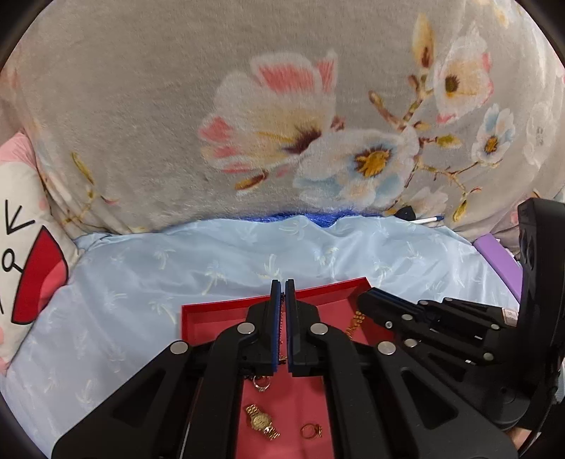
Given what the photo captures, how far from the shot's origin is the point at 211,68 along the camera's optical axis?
0.602 ft

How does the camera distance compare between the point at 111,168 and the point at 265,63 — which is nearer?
the point at 265,63

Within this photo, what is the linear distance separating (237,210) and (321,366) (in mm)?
332

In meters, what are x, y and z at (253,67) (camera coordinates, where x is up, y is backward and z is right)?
(0.180, -0.192, -0.033)

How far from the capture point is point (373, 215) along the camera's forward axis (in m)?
0.432

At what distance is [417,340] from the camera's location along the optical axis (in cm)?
9.0

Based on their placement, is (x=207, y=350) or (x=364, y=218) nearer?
(x=207, y=350)

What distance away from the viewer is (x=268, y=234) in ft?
1.182

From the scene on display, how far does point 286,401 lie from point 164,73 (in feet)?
1.309

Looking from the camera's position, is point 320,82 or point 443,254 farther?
point 443,254

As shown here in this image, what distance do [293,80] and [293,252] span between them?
0.239m

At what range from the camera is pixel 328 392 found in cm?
5.3

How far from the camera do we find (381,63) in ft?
0.621

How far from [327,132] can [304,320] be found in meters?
0.260

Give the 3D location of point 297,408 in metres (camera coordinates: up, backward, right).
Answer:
(-0.202, -0.183, 0.016)

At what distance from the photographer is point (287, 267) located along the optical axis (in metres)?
0.309

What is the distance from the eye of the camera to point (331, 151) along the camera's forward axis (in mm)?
300
